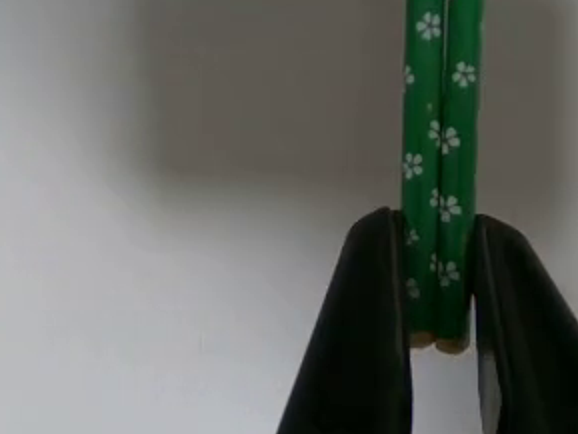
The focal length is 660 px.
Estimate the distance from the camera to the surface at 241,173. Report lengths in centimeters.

17.1

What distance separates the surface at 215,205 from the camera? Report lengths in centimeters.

17.4

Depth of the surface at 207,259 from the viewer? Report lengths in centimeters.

17.8

